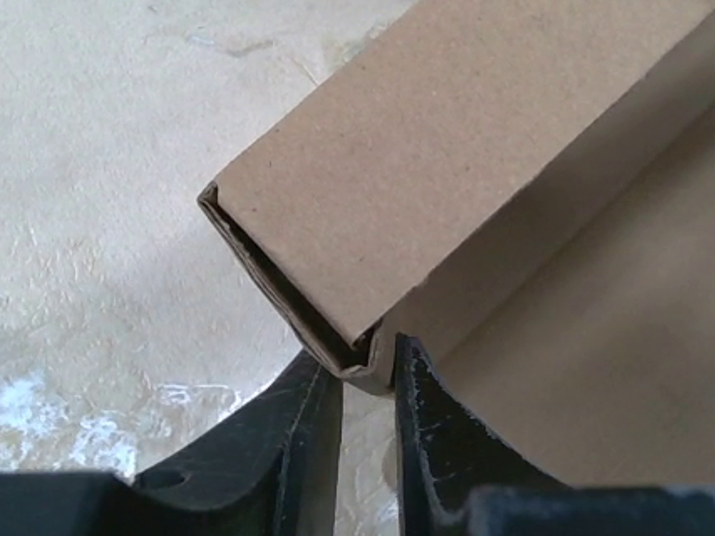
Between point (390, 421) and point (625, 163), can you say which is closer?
point (390, 421)

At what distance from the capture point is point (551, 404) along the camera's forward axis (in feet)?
0.691

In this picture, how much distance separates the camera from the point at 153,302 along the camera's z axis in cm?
21.2

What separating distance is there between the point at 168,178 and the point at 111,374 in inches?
2.63

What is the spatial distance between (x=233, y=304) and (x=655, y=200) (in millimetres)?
150

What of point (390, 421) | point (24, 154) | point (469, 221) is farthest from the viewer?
point (24, 154)

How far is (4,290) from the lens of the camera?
211mm

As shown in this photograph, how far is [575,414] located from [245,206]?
15.2 centimetres

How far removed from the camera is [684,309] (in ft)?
0.704

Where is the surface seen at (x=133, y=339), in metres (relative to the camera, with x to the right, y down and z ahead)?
(-0.069, 0.022, 0.208)

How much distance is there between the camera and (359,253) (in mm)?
94

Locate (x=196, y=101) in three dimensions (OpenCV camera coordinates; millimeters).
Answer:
(-57, -60, 235)

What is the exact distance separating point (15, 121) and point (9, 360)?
83 mm

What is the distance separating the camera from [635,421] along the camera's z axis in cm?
20.7

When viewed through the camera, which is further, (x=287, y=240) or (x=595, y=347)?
(x=595, y=347)

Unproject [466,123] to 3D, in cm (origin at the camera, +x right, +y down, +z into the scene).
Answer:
(1.6, -2.1, 9.4)

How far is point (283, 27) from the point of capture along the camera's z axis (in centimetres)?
24.7

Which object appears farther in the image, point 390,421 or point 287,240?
point 390,421

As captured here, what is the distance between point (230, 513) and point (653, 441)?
0.621 ft

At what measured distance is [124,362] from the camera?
206 mm

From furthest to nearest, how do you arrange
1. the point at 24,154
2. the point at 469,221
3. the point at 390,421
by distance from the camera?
the point at 24,154 > the point at 390,421 > the point at 469,221

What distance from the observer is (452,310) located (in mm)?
217

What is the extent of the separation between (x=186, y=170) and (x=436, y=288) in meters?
0.094
